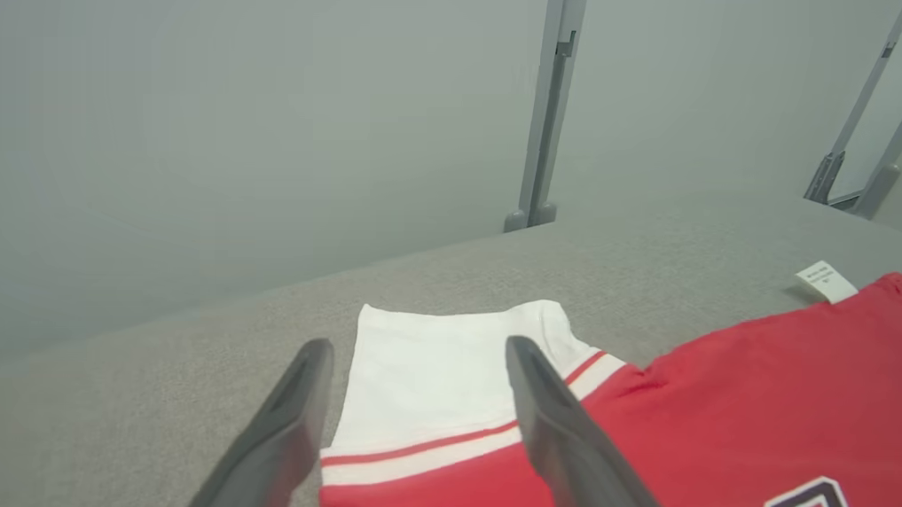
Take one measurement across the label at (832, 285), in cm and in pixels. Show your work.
Actual span: about 3.3 cm
Endpoints: (808, 266), (847, 297)
Apparent span = sqrt((847 - 808)^2 + (297 - 266)^2) = 50 px
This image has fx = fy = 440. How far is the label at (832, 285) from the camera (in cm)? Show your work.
Depth = focal length * actual span / apparent span = 440 * 3.3 / 50 = 29.0 cm
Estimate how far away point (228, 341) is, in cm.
26.9
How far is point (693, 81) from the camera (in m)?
0.752
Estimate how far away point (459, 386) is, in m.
0.227
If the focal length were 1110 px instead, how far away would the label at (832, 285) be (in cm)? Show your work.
Depth = focal length * actual span / apparent span = 1110 * 3.3 / 50 = 73.3 cm
